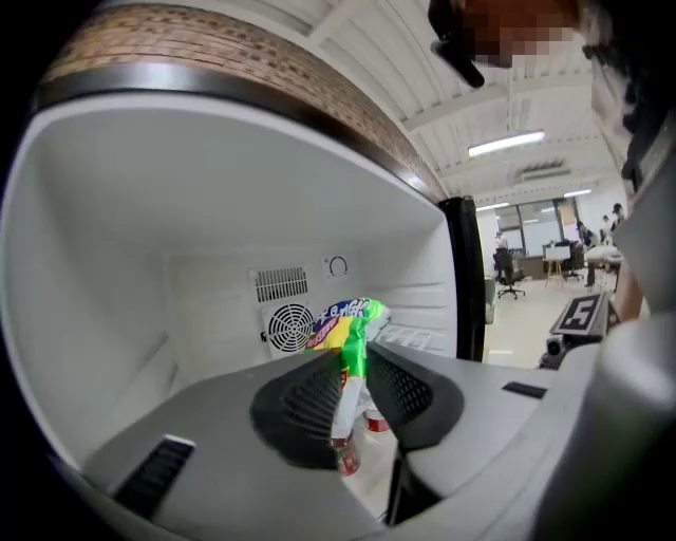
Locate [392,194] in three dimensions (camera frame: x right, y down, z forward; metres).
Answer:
(0.039, -0.065, 0.136)

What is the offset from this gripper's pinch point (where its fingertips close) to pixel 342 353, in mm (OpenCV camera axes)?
(-13, 8, -7)

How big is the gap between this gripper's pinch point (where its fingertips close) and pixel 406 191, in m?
0.128

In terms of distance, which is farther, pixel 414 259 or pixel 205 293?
pixel 414 259

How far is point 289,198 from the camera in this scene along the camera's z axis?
11.4cm

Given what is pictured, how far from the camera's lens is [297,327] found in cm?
25.2

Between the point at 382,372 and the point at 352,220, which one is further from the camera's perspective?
the point at 352,220

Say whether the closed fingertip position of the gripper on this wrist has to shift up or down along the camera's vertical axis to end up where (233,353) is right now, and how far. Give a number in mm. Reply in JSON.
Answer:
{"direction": "down", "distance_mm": 71}

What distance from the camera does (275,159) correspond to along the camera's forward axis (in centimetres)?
7.0

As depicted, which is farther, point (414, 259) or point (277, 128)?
point (414, 259)

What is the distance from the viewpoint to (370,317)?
120 mm

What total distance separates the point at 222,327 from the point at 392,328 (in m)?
0.294

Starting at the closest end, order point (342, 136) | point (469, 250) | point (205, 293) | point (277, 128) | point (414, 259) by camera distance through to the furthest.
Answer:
point (277, 128), point (342, 136), point (205, 293), point (469, 250), point (414, 259)

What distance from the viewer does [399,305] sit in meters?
0.310

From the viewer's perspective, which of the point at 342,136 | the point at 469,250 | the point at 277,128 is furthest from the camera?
the point at 469,250

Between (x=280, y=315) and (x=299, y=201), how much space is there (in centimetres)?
18.9

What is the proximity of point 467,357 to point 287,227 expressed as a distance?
1.169 feet

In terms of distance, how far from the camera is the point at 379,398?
3.47 inches

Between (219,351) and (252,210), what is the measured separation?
0.652 feet

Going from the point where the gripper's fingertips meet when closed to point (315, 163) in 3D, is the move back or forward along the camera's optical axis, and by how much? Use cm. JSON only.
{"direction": "back", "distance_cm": 2.9}

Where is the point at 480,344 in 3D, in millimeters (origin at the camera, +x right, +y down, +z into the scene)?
(226, 138, 214)

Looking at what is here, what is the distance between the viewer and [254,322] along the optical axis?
208 millimetres

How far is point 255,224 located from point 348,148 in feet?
0.397

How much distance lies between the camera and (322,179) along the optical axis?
9.8 cm

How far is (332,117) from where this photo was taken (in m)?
0.068

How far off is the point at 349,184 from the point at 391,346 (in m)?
0.118

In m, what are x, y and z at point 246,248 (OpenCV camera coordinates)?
(-0.150, -0.025, 0.208)
